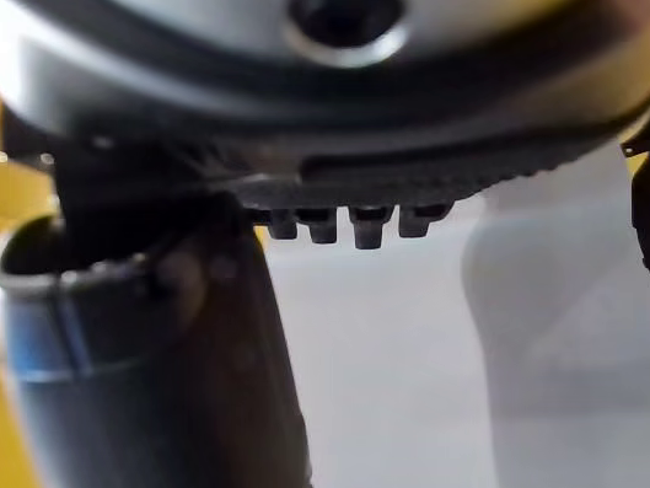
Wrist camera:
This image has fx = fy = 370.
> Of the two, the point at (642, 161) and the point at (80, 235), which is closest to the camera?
The point at (80, 235) is closest.
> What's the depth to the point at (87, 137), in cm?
It's 5.1 centimeters away.
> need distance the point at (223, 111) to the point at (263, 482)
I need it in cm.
That's roughly 6.1 centimeters.
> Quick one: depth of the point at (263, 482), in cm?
Close to 6.2 centimeters.
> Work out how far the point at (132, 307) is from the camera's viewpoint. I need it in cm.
About 4.5 centimeters from the camera.
